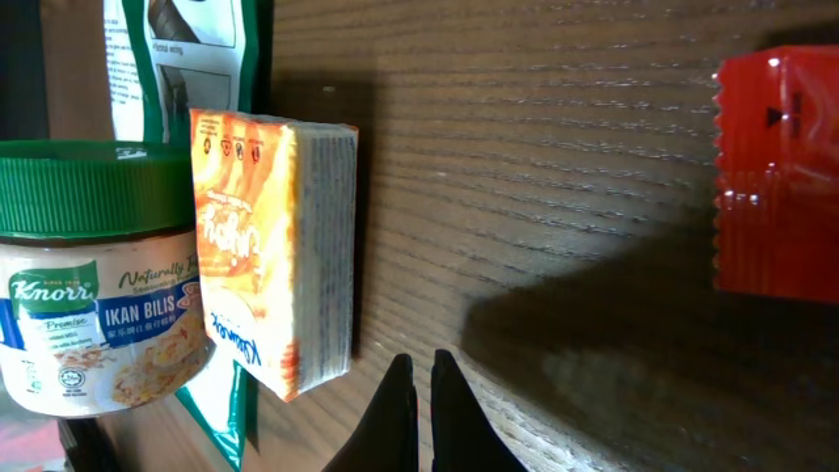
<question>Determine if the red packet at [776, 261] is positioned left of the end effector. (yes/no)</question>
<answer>No</answer>
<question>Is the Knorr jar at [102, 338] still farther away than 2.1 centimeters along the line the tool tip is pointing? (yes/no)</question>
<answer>Yes</answer>
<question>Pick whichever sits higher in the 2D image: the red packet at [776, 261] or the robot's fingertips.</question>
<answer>The red packet at [776, 261]</answer>
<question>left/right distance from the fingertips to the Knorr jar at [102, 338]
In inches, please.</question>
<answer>Left by 3.8 inches</answer>
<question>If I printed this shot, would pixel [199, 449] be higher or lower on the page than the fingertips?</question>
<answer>Lower</answer>
